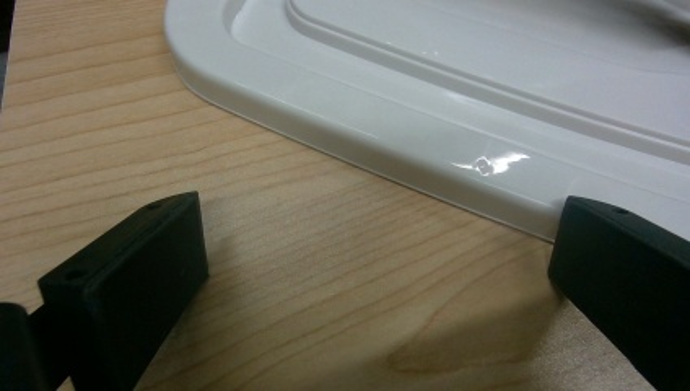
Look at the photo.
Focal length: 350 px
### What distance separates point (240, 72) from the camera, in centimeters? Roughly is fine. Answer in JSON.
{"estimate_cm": 12}

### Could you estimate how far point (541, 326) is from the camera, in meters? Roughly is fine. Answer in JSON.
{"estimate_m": 0.09}

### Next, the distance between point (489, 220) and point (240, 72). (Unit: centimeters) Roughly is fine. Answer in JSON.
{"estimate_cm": 9}

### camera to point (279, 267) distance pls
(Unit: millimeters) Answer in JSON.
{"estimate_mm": 100}

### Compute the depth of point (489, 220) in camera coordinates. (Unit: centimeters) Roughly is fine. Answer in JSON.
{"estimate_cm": 11}

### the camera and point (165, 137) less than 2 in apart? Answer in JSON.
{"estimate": false}

